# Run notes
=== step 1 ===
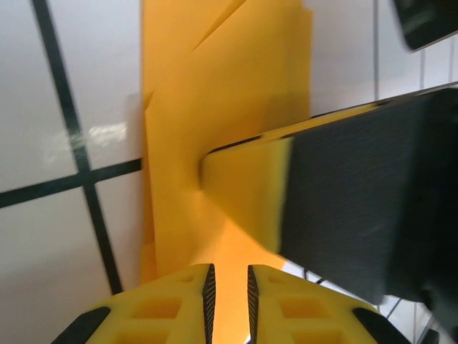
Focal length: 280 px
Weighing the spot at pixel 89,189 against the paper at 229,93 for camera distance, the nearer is the spot at pixel 89,189.
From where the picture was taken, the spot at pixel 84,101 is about 8 cm away.
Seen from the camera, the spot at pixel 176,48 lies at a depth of 10 cm.
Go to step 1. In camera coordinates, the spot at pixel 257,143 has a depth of 9 cm.
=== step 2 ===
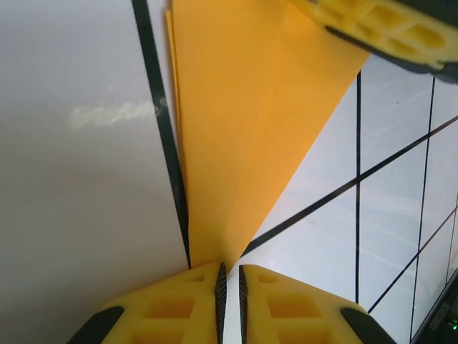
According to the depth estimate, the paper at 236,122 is 9 cm from the camera.
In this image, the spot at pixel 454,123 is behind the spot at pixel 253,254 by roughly 13 cm.
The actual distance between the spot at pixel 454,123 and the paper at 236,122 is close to 24 cm.
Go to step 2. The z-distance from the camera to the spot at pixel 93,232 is 7 cm.
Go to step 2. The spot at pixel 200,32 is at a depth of 8 cm.
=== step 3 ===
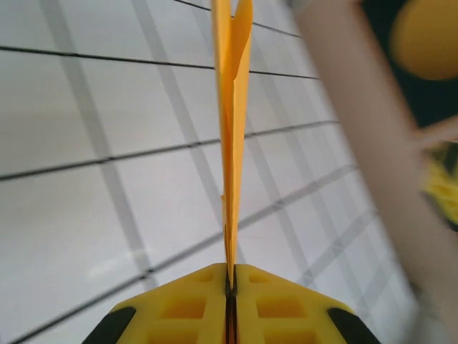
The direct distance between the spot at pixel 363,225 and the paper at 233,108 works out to 53 cm.
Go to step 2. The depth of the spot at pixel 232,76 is 8 cm.
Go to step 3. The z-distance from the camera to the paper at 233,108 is 8 cm.
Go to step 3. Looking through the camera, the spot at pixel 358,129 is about 64 cm away.
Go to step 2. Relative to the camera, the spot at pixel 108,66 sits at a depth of 6 cm.
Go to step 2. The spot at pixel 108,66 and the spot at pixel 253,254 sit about 8 cm from each other.
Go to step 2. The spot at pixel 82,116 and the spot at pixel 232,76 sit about 4 cm from each other.
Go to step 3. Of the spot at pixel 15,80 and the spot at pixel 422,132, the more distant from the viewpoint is the spot at pixel 422,132.
